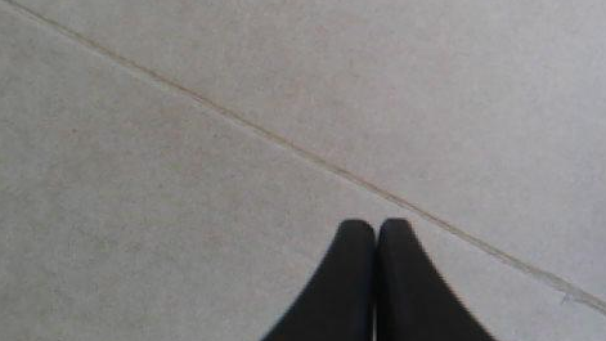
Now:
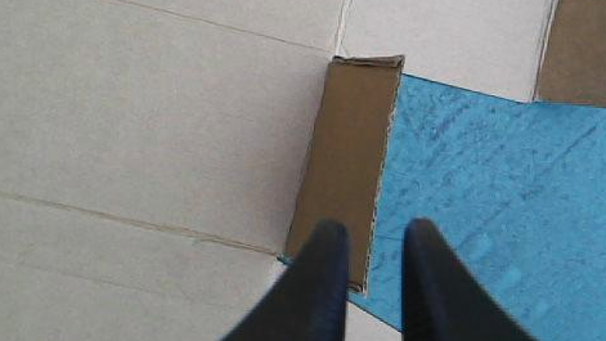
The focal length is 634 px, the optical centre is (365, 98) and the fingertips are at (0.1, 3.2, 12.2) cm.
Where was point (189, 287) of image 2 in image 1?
out of view
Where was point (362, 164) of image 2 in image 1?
out of view
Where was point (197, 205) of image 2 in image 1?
[582, 249]
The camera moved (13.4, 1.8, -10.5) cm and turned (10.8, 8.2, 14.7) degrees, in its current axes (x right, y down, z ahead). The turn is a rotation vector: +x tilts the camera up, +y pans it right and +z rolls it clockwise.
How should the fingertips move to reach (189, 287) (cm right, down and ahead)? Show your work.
In image 1: out of view, so can't triangulate
Depth by eye ≈ 29.9 cm
Right of the camera ≈ -8.2 cm
Down from the camera ≈ 8.8 cm
From the fingertips = (right, down, depth) − fingertips = (-8.2, 8.8, 29.9) − (0.1, 3.2, 12.2) = (-8.3, 5.6, 17.7) cm
Between the fingers? no
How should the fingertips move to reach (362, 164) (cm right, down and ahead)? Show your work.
In image 1: out of view, so can't triangulate
Depth by eye ≈ 24.3 cm
Right of the camera = (x − centre x) × depth / focal length = (362 − 365) × 24.3 / 634 = -0.1 cm
Down from the camera = (y − centre y) × depth / focal length = (164 − 98) × 24.3 / 634 = 2.5 cm
From the fingertips = (right, down, depth) − fingertips = (-0.1, 2.5, 24.3) − (0.1, 3.2, 12.2) = (-0.2, -0.7, 12.1) cm
Between the fingers? no
